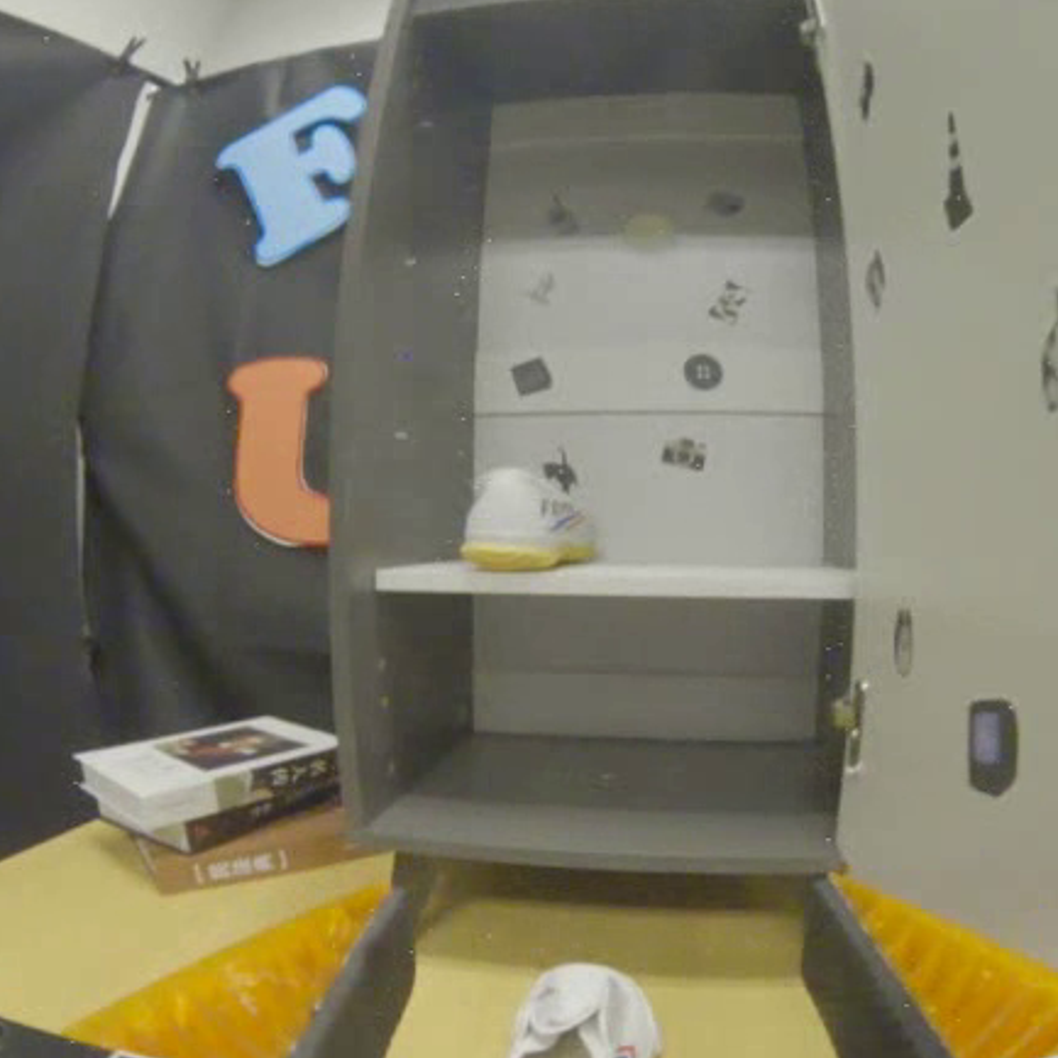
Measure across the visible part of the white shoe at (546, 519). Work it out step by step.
Actual span: about 9.1 cm
Edges: (467, 519), (590, 519)
Span in pixels = 590 - 467 = 123 px
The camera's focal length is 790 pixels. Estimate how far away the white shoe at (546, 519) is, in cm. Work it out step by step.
Depth = focal length * actual span / span in pixels = 790 * 9.1 / 123 = 58.4 cm
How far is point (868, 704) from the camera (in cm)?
45.6
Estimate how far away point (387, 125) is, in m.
0.51
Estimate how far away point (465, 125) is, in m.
0.68
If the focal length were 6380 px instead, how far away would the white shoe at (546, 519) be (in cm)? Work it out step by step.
Depth = focal length * actual span / span in pixels = 6380 * 9.1 / 123 = 472.0 cm
